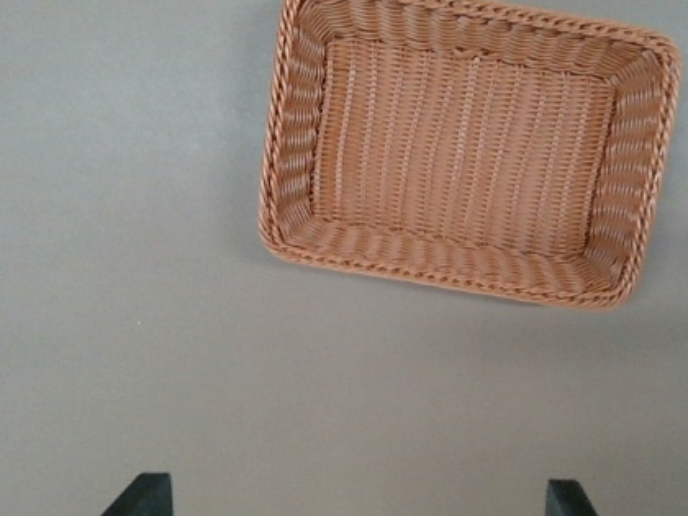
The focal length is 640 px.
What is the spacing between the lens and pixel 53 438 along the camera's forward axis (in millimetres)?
615

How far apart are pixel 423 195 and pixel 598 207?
0.495 feet

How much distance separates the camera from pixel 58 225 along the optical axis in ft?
1.92

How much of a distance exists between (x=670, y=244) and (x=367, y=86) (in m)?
0.30

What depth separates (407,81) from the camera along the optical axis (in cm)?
53.6

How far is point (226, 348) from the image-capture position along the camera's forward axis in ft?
1.93

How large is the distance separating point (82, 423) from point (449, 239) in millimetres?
381

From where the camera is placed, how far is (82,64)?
1.843 ft

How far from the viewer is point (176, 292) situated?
58.5 centimetres

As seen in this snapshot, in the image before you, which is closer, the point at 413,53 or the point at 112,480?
the point at 413,53

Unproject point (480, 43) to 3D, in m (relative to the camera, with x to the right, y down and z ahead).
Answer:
(0.110, -0.172, 0.504)

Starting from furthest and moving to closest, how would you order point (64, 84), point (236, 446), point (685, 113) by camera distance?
1. point (236, 446)
2. point (64, 84)
3. point (685, 113)

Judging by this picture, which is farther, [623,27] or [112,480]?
[112,480]

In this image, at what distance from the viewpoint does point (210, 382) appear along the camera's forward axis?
1.952 ft

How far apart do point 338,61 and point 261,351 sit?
0.26m

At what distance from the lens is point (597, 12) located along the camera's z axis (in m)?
0.52

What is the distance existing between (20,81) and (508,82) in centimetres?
41.5

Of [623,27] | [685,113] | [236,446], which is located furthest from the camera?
[236,446]

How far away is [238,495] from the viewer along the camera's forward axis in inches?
24.02

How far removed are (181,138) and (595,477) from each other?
49.0 centimetres

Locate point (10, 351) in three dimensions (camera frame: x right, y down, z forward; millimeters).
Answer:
(-304, 86, 605)

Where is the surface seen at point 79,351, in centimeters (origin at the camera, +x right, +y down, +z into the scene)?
(-24.1, 8.6, 60.0)

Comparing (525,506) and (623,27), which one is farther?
(525,506)
